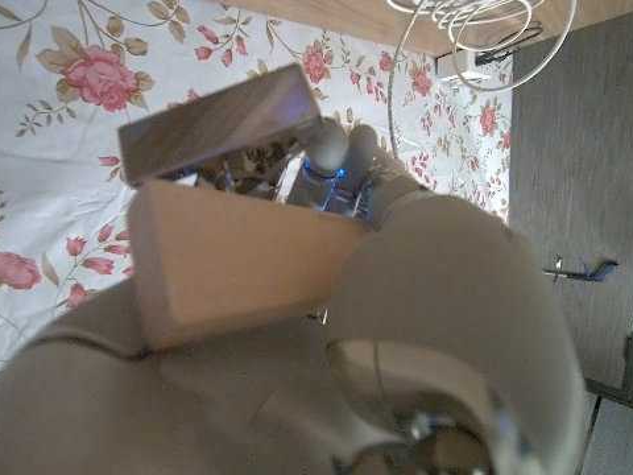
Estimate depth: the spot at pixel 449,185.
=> Measured from the camera, the spot at pixel 449,185 is 29.6in away.
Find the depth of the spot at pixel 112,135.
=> The depth of the spot at pixel 112,135 is 12.7in.
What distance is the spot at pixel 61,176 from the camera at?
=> In camera coordinates, the spot at pixel 61,176 has a depth of 11.8in.
